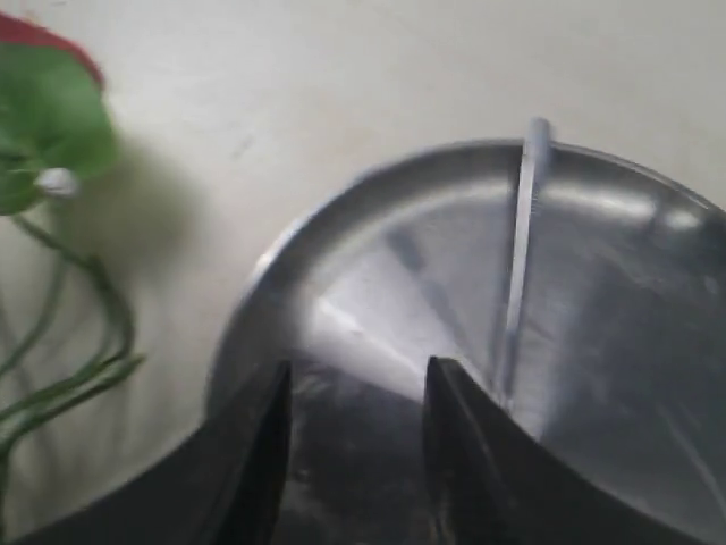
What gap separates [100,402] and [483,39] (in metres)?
0.243

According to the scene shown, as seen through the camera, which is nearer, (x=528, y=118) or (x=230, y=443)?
(x=230, y=443)

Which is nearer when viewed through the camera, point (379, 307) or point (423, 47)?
point (379, 307)

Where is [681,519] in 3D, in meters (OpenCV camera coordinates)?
(0.120, 0.101, 0.211)

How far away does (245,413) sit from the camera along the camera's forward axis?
0.091 meters

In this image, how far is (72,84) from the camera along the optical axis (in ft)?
0.710

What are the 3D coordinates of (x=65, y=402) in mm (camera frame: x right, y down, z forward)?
(-127, 66, 242)

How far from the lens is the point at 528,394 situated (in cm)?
22.7

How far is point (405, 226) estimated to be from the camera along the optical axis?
24.6 centimetres

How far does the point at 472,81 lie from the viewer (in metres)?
0.271

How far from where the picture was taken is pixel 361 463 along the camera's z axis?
0.733ft

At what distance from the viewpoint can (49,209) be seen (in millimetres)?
268

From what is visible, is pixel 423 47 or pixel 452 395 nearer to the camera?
pixel 452 395

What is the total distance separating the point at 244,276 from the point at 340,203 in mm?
56

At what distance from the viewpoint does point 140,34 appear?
0.293m

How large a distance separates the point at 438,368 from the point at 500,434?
0.083 ft

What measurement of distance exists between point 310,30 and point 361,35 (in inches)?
1.04

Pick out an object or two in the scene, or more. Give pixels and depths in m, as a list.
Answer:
- spoon handle (518, 267): 0.240 m
- plate (635, 295): 0.235 m
